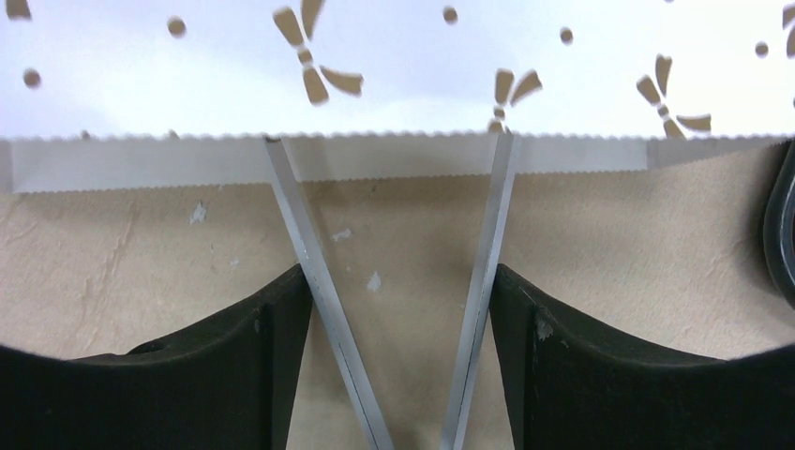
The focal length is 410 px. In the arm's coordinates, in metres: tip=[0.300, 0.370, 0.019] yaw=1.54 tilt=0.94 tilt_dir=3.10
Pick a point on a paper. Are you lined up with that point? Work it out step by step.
Paper: pixel (288, 67)
Where the gripper would land, going straight down: (400, 272)
Gap right in the image ≈ -0.017 m
Gap up in the image ≈ 0.039 m
Image right, in the arm's axes = (cos(yaw), sin(yaw)) = (cos(1.54), sin(1.54)) = (0.031, 1.000)
Image up, in the arm's axes = (-sin(yaw), cos(yaw)) = (-1.000, 0.031)
Move = gap right × image right + gap up × image up = -0.017 × (0.031, 1.000) + 0.039 × (-1.000, 0.031) = (-0.040, -0.016) m
New position = tip + move = (0.300, 0.370) + (-0.040, -0.016) = (0.260, 0.354) m
Distance to move = √((-0.040)² + (-0.016)²) = 0.043 m
Lined up (within 0.02 m)? 0.043 ≥ 0.02, so no
